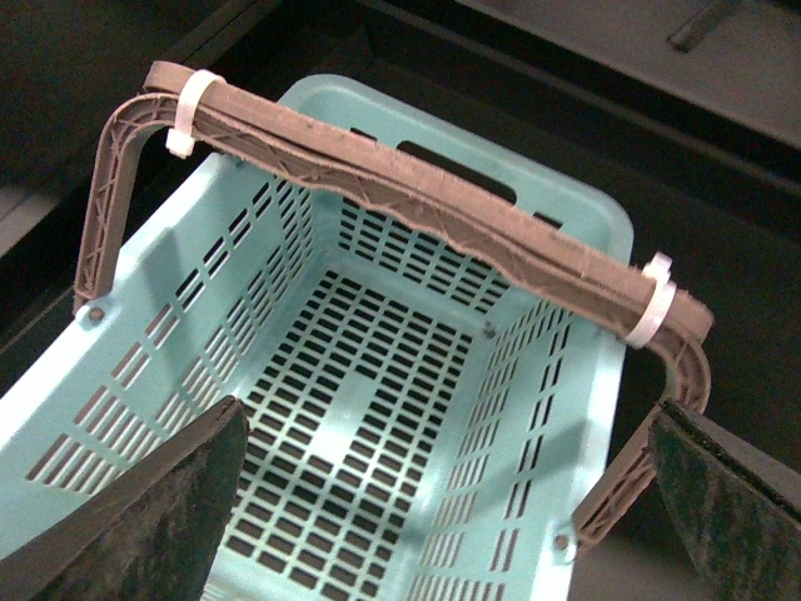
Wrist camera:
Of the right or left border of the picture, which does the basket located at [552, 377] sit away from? Left
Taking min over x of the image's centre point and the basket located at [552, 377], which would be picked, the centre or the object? The centre
